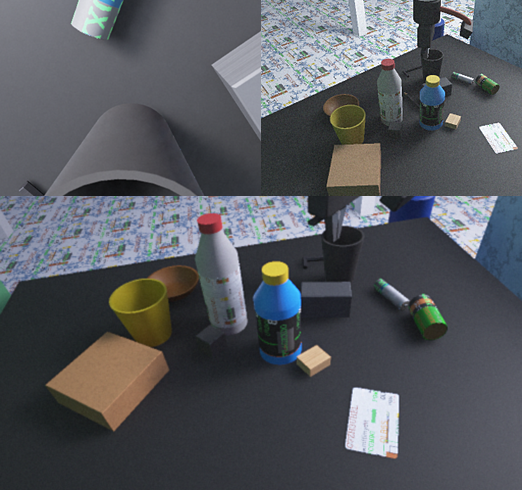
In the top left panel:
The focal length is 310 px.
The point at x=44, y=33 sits 16.1 centimetres from the camera.
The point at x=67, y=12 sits 15.7 centimetres from the camera.
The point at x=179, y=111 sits 17.2 centimetres from the camera.
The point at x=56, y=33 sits 16.1 centimetres from the camera.
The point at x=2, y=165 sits 18.7 centimetres from the camera.
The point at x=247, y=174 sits 18.3 centimetres from the camera.
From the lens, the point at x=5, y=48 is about 16.4 centimetres away.
